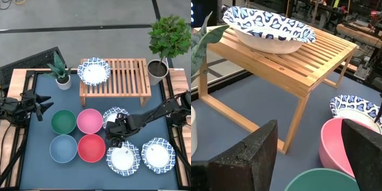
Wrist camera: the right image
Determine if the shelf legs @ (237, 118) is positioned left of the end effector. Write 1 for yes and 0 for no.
1
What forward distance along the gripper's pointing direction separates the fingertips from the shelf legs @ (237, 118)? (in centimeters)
roughly 24.3 centimeters
